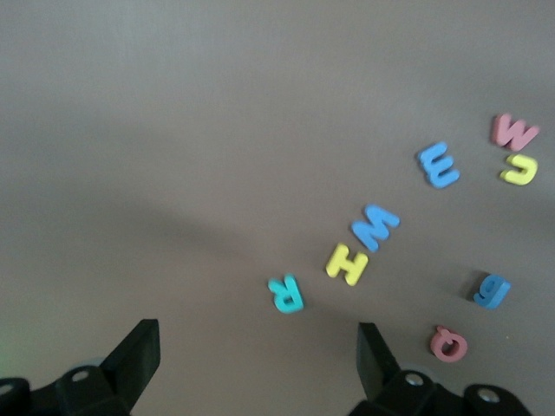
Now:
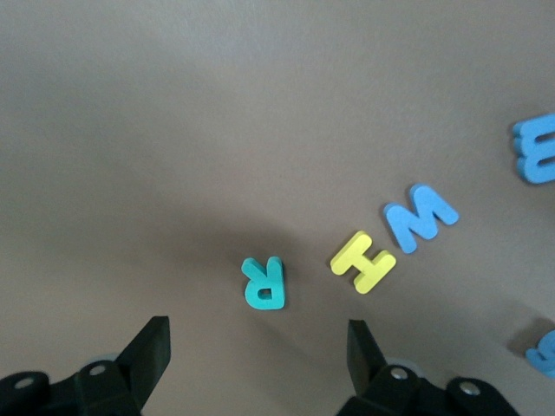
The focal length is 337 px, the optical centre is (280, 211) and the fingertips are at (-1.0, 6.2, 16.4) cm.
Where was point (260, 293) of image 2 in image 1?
[285, 301]
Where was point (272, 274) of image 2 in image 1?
[290, 286]
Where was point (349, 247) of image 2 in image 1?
[335, 256]
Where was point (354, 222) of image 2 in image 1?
[334, 239]
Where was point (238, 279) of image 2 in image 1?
[268, 294]
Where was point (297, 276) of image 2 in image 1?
[307, 284]
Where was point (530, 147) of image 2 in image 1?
[430, 167]
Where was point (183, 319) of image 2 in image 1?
[228, 326]
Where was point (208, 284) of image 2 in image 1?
[248, 302]
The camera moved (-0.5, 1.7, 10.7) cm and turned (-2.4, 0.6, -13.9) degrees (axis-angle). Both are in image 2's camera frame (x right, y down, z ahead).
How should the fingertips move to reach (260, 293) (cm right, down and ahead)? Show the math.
Same point in image 1: (285, 301)
Lens distortion: small
Corrected for the turn = (285, 301) rotated by (2.4, -0.6, 13.9) degrees = (262, 284)
Shift in y = 284 − 293 = -9 px, too small to triangulate
Depth by eye ≈ 22.3 cm
Right of the camera = (x − centre x) × depth ÷ focal length = (260 − 280) × 22.3 ÷ 337 = -1.3 cm
Down from the camera = (y − centre y) × depth ÷ focal length = (293 − 211) × 22.3 ÷ 337 = 5.4 cm
Offset = (right, down, depth) − fingertips = (-1.3, 5.4, 22.3) − (-1.0, 6.2, 16.4) = (-0.3, -0.8, 5.9) cm
Between the fingers? no
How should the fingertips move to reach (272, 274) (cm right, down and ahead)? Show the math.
Same point in image 1: (290, 286)
Lens distortion: small
Corrected for the turn = (290, 286) rotated by (2.4, -0.6, 13.9) degrees = (270, 271)
Shift in y = 271 − 274 = -3 px, too small to triangulate
Depth by eye ≈ 21.5 cm
Right of the camera = (x − centre x) × depth ÷ focal length = (272 − 280) × 21.5 ÷ 337 = -0.5 cm
Down from the camera = (y − centre y) × depth ÷ focal length = (274 − 211) × 21.5 ÷ 337 = 4.0 cm
Offset = (right, down, depth) − fingertips = (-0.5, 4.0, 21.5) − (-1.0, 6.2, 16.4) = (0.5, -2.2, 5.1) cm
Between the fingers? no
